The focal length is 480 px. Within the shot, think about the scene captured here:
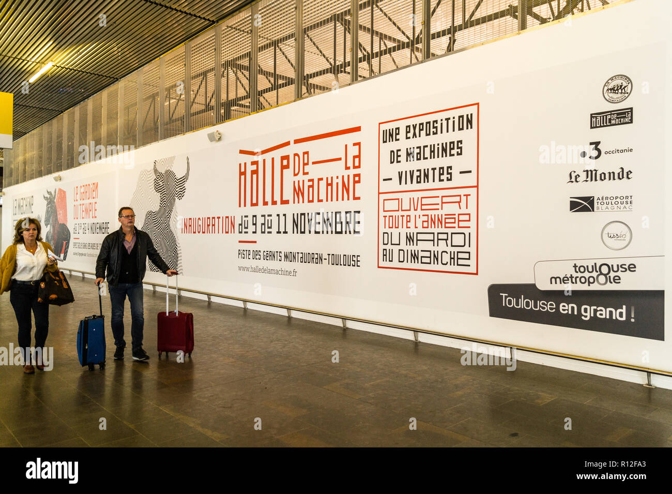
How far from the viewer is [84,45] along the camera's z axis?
10828 mm

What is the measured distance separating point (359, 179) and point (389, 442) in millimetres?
4145

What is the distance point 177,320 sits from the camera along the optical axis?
5168 mm

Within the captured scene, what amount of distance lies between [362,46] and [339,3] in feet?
2.77

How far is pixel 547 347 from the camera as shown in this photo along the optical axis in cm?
471

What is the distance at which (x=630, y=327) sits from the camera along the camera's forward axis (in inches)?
165

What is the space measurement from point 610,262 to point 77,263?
15263mm

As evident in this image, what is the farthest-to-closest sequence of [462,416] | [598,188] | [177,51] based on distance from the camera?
1. [177,51]
2. [598,188]
3. [462,416]

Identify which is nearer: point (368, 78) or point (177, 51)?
point (368, 78)

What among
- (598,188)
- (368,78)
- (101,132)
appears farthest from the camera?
(101,132)

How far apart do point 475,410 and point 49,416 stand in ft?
10.2

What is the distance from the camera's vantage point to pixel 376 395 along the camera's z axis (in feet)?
13.0

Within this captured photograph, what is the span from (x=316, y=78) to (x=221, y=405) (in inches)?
212

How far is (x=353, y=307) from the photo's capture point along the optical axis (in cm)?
668

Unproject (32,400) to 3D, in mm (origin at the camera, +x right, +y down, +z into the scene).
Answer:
(-2404, 1213, 3809)

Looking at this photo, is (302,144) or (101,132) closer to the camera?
(302,144)

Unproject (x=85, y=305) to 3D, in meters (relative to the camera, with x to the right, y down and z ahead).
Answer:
(-4.80, 1.12, 9.19)

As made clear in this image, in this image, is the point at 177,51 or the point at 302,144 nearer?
the point at 302,144

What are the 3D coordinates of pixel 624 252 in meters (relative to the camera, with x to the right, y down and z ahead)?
(2.53, 0.05, 4.22)

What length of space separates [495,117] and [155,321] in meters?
5.61

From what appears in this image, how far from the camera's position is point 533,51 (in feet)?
15.8

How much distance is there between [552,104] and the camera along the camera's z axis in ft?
15.3
